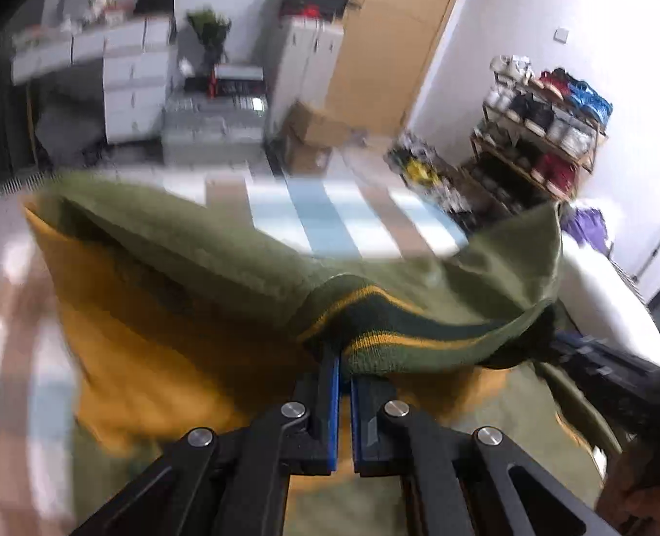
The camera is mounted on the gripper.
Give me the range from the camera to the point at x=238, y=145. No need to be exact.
113 centimetres

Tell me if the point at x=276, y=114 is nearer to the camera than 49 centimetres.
nope

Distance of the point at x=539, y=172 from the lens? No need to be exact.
99 centimetres

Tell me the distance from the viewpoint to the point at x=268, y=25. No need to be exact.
121 centimetres

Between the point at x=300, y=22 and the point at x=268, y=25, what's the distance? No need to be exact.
44 centimetres

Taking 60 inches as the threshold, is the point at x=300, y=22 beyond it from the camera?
nope

